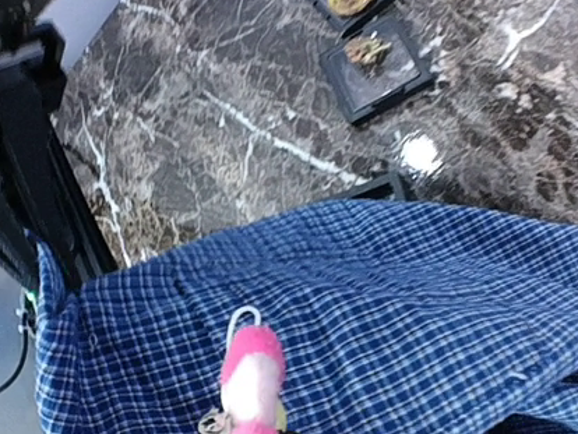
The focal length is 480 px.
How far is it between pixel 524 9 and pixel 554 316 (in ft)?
0.76

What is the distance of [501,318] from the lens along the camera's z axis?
16.5cm

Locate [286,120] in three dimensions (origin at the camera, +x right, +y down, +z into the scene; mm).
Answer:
(-1, -77, 377)

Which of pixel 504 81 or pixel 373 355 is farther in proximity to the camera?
pixel 504 81

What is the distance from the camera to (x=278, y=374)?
95 mm

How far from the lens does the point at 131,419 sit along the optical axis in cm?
14.6

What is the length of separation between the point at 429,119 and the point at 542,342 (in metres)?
0.20

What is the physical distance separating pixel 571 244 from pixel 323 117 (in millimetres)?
203

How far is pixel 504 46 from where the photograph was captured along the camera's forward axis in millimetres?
294

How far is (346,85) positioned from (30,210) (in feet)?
0.82

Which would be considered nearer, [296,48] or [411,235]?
[411,235]

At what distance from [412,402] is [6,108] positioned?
0.591 ft

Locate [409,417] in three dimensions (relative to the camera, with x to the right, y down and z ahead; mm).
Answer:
(42, 68, 149)

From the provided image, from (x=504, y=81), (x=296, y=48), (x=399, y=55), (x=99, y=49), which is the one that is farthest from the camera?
(x=99, y=49)

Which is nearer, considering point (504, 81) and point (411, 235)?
point (411, 235)

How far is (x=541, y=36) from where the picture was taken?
28.1 centimetres

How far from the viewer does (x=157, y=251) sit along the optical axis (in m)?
0.42

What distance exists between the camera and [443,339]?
0.16 metres

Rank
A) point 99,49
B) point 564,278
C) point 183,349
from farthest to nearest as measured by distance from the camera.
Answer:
point 99,49 → point 564,278 → point 183,349

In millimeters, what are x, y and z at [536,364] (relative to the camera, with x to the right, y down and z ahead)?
(87, 51, 147)

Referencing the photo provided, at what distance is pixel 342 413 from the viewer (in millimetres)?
155

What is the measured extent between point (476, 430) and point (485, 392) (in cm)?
1.3

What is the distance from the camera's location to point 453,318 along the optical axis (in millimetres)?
167
